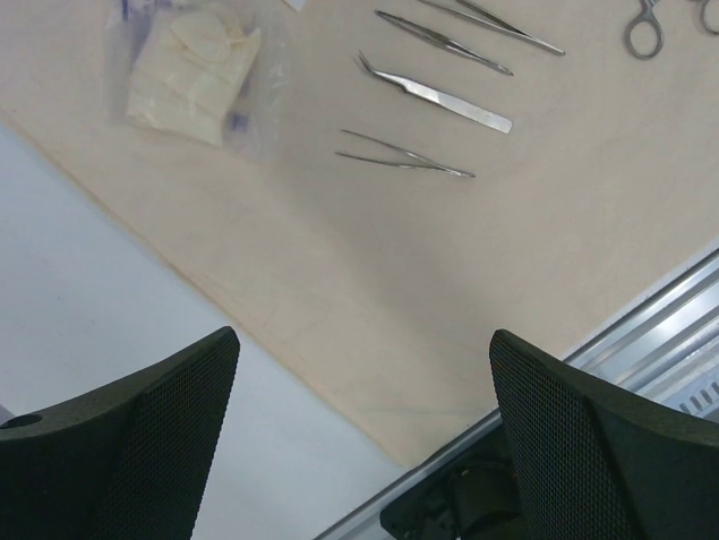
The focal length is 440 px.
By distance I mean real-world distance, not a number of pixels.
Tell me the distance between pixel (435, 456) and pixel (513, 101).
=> Around 310 millimetres
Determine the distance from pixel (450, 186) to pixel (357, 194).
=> Around 69 millimetres
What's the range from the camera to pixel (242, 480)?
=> Around 408 millimetres
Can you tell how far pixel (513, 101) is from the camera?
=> Around 310 millimetres
